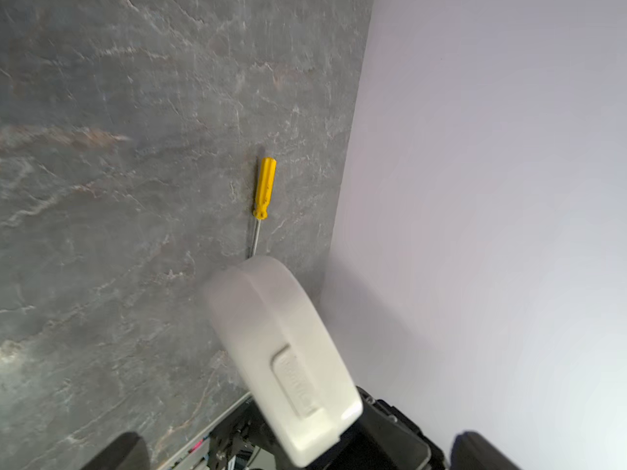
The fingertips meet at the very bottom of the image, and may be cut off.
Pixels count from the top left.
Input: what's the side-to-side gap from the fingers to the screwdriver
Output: Approximately 29 mm left.
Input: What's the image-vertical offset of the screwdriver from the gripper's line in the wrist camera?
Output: 14 mm up in the wrist view.
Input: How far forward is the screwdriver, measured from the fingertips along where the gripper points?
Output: 325 mm in the pointing direction.
